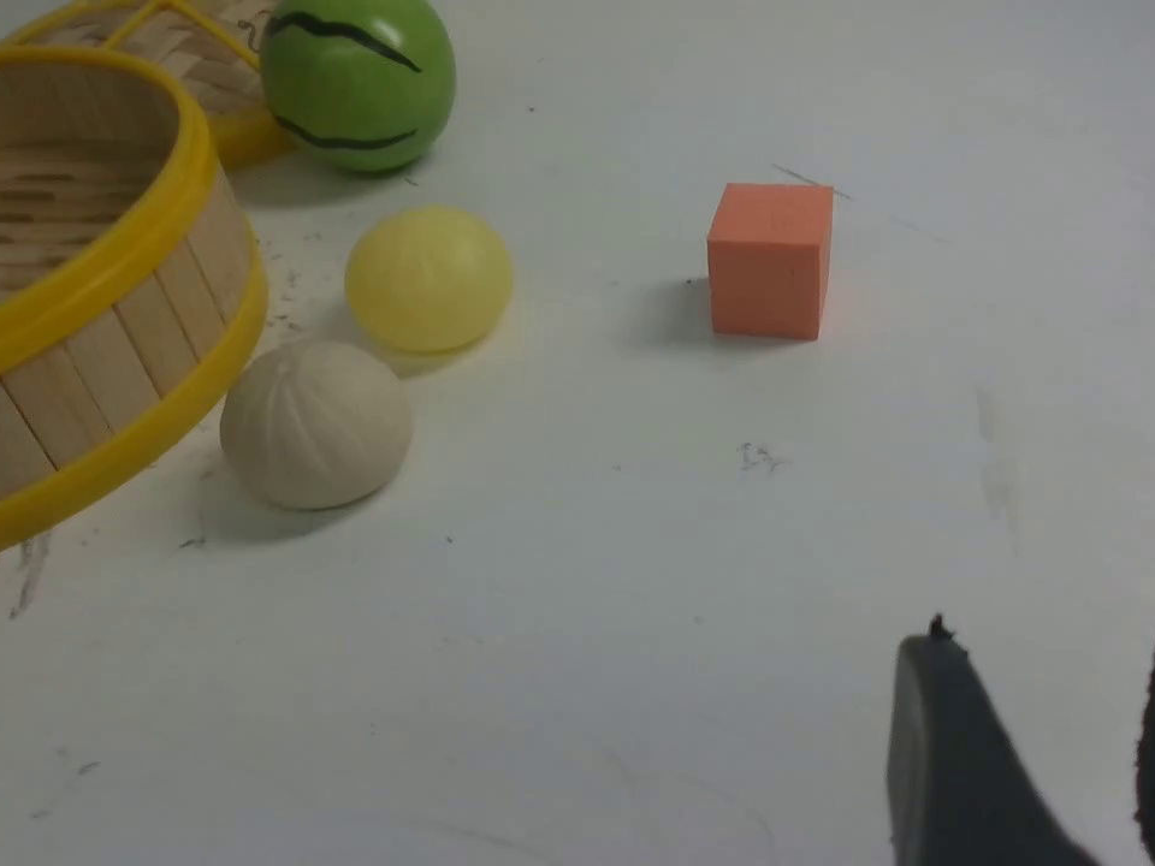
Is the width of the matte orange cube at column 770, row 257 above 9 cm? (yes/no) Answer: No.
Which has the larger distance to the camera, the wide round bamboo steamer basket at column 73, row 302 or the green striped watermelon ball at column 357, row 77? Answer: The green striped watermelon ball.
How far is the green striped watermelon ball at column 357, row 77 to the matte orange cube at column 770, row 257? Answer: About 18.4 cm.
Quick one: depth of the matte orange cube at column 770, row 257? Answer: About 32.8 cm.
